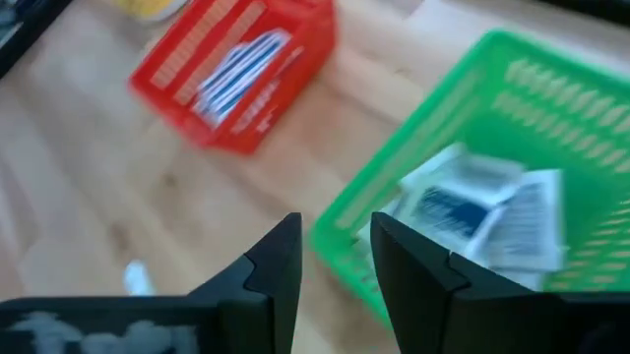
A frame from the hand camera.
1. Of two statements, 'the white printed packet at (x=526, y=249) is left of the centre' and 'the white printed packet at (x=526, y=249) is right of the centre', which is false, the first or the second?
the first
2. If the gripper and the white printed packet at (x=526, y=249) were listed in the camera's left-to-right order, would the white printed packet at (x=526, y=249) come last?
yes
